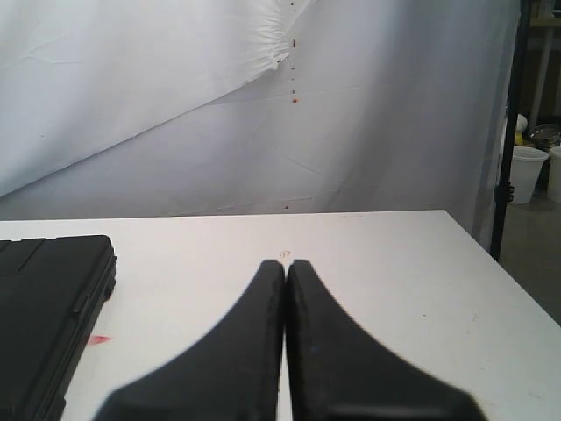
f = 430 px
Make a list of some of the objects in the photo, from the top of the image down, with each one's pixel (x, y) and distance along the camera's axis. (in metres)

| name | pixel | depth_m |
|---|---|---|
| white plastic sheet | [80, 79] | 0.919 |
| white plastic sheet | [373, 104] | 1.002 |
| white plastic bucket | [527, 162] | 2.647 |
| white plastic bucket | [554, 183] | 2.827 |
| black metal pole | [503, 190] | 1.019 |
| black box | [53, 292] | 0.422 |

